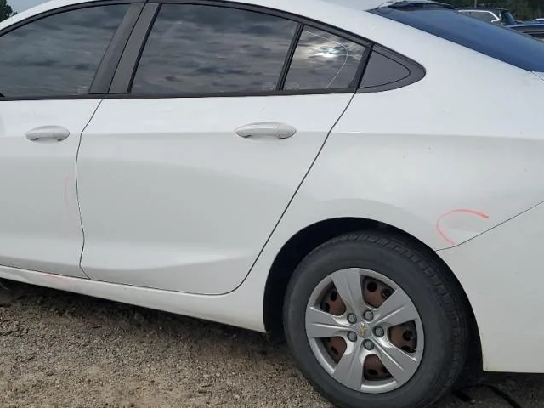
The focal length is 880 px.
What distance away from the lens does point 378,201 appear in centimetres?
305

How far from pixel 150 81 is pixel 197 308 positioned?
0.98m

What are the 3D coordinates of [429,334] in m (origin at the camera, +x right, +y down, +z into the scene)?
(0.54, 0.45, 3.05)

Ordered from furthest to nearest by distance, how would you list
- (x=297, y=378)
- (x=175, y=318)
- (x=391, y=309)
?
(x=175, y=318) → (x=297, y=378) → (x=391, y=309)

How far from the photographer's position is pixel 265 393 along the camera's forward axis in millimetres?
3564

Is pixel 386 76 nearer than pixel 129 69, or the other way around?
pixel 386 76

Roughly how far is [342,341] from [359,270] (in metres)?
0.31

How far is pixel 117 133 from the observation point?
12.1 feet

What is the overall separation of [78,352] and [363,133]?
1.72 metres

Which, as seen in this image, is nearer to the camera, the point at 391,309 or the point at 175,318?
the point at 391,309

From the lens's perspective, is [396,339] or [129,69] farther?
[129,69]

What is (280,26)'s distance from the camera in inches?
138

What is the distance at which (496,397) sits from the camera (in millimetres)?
3513

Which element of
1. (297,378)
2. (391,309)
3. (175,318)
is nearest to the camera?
(391,309)

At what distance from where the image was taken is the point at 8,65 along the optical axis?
4.18 m

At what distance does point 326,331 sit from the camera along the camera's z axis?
10.7 ft

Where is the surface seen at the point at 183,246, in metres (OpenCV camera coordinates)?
(-0.36, 0.17, 3.57)

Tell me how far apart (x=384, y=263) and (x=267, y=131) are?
0.68 metres

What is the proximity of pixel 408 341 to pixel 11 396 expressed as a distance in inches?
62.4

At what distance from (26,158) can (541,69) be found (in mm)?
2211

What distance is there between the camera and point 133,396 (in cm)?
351

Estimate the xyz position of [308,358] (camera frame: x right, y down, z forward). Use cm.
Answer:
(14, 58, 334)

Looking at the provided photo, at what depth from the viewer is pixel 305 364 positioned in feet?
11.0
